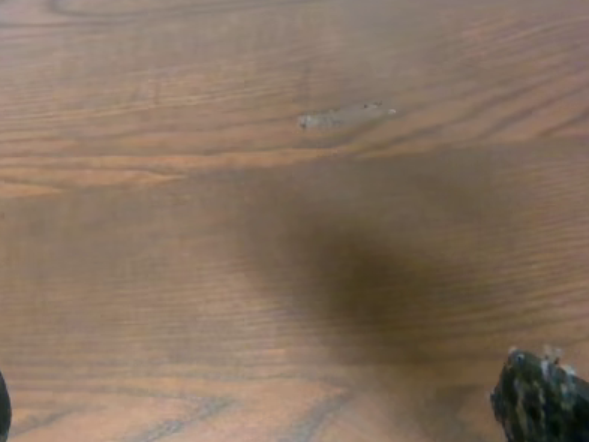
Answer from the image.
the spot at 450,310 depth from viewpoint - 34.6 cm.
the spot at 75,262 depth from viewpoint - 36.9 cm.
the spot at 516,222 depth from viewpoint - 37.4 cm.
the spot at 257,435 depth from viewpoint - 31.1 cm.
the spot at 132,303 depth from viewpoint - 35.3 cm.
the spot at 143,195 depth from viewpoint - 39.5 cm.
